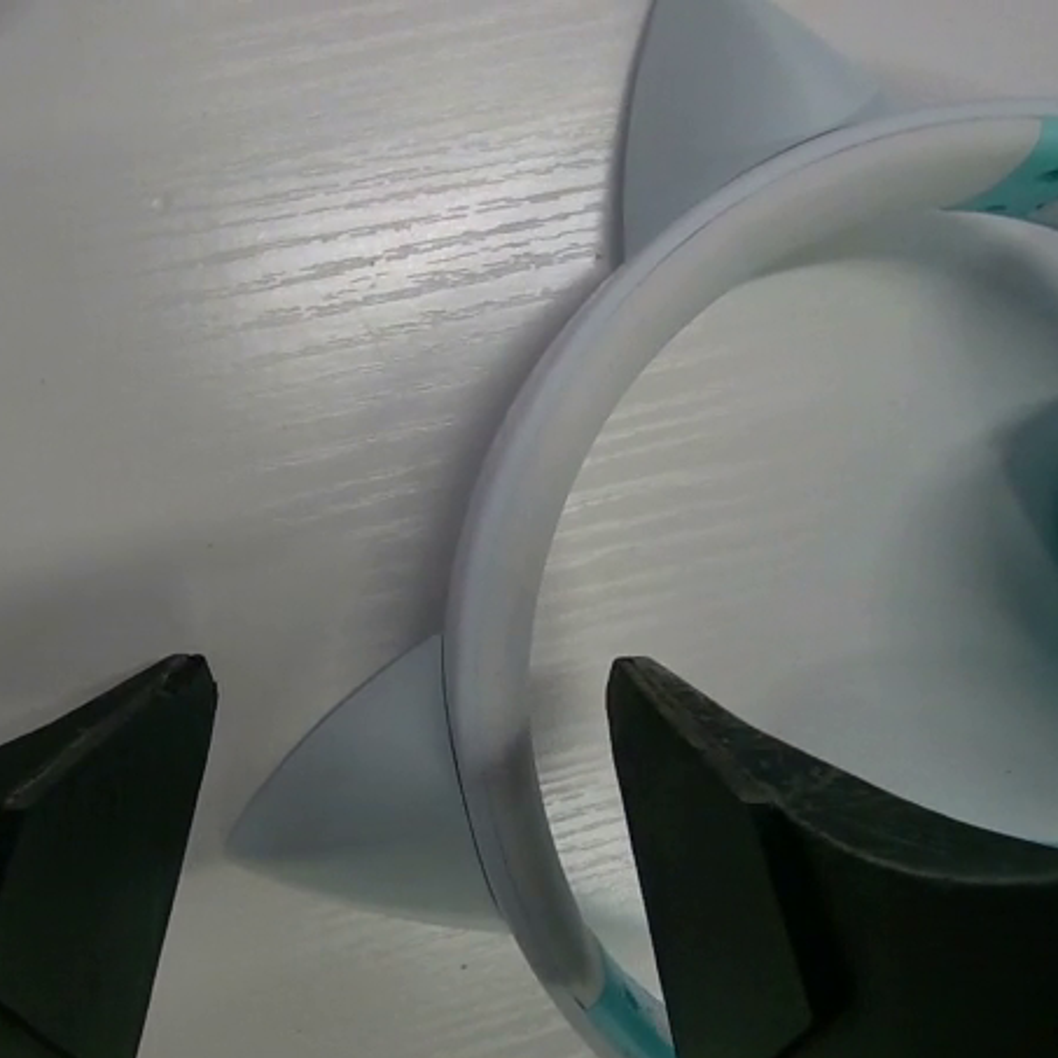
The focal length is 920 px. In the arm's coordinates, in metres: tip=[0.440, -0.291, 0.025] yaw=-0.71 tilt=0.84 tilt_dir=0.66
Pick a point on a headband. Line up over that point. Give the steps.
Headband: pixel (491, 585)
Spot straight below the gripper: (394, 664)
Error right in the picture ~ 0.012 m
Error up in the picture ~ 0.015 m
Picture right, in the arm's axes = (cos(yaw), sin(yaw)) = (cos(-0.71), sin(-0.71)) = (0.758, -0.652)
Picture up, in the arm's axes = (-sin(yaw), cos(yaw)) = (0.652, 0.758)
Move = error right * picture right + error up * picture up = 0.012 * (0.758, -0.652) + 0.015 * (0.652, 0.758) = (0.019, 0.004) m
Target = tip + move = (0.440, -0.291) + (0.019, 0.004) = (0.459, -0.287) m
Length of the move = sqrt(0.019**2 + 0.004**2) = 0.019 m
Lined up before moving (within 0.02 m)? 0.019 < 0.02, so yes
